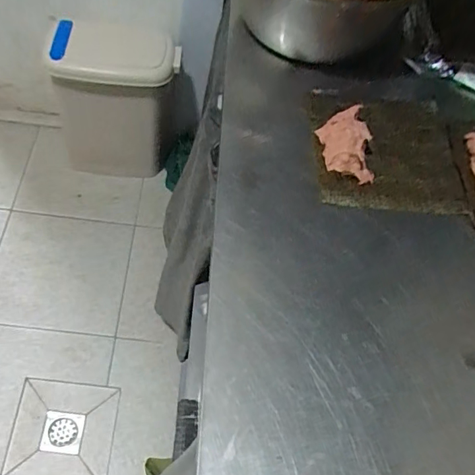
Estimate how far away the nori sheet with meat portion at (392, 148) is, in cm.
62.2
